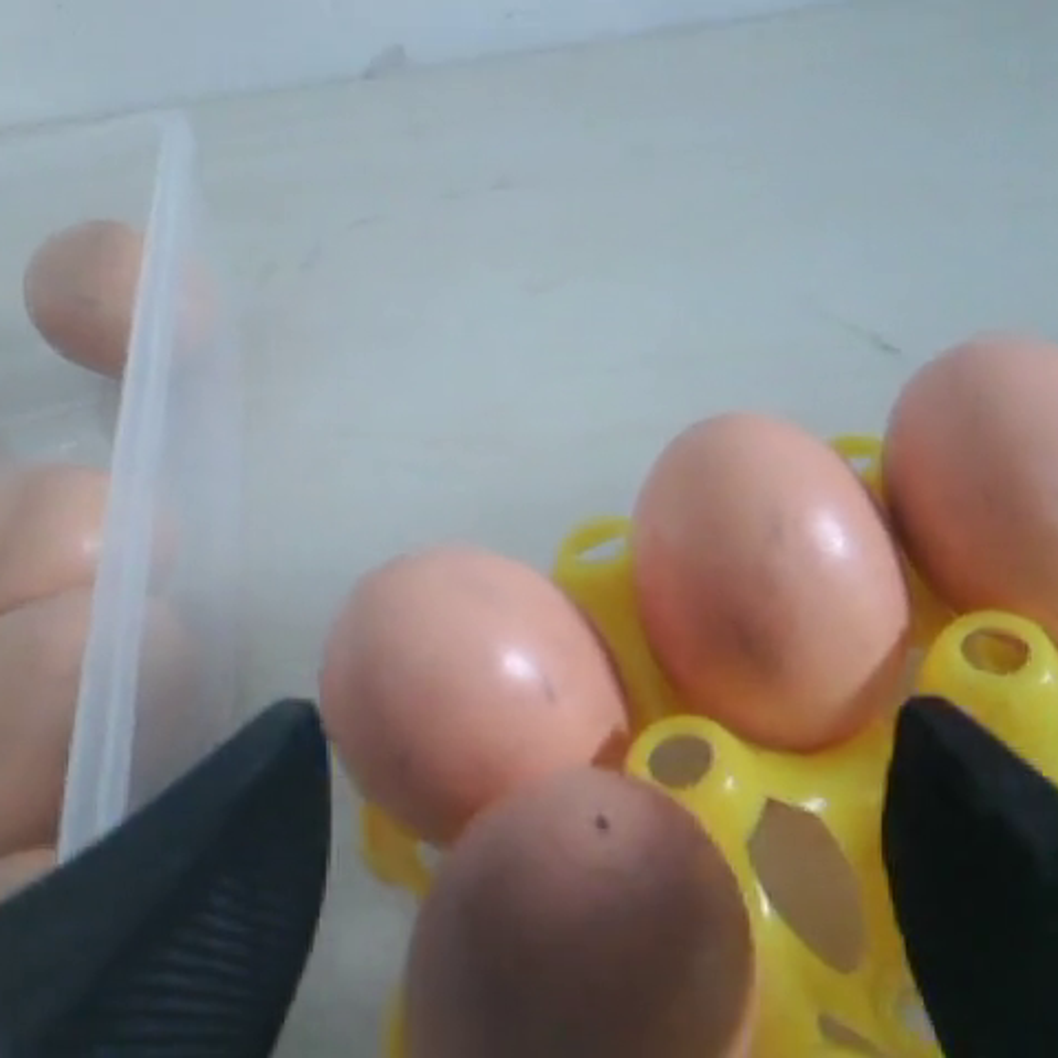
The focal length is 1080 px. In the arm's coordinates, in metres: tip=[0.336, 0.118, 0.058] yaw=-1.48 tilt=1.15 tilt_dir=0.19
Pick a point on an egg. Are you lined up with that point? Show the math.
Egg: at (578, 929)
Where the gripper would land, going straight down: (703, 1013)
Offset right in the picture ≈ -0.001 m
Offset up in the picture ≈ -0.021 m, after correcting for the viewing angle (in raw pixels, the point is above the landing spot)
Picture right, in the arm's axes = (cos(yaw), sin(yaw)) = (cos(-1.48), sin(-1.48)) = (0.091, -0.996)
Picture up, in the arm's axes = (-sin(yaw), cos(yaw)) = (0.996, 0.091)
Move = offset right * picture right + offset up * picture up = -0.001 * (0.091, -0.996) + (-0.021) * (0.996, 0.091) = (-0.021, -0.001) m
New position = tip + move = (0.336, 0.118) + (-0.021, -0.001) = (0.315, 0.117) m
Length of the move = sqrt((-0.021)^2 + (-0.001)^2) = 0.021 m
Lined up (within 0.02 m)? 0.021 >= 0.02, so no
